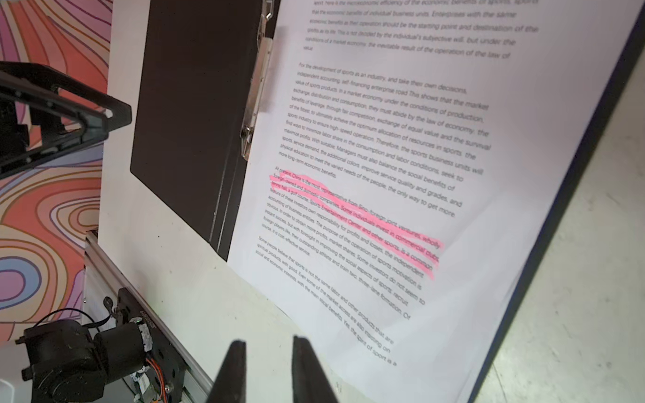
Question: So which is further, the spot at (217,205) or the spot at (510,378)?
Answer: spot at (217,205)

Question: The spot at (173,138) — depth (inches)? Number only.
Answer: 15.0

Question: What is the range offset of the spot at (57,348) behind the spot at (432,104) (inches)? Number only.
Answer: 5.2

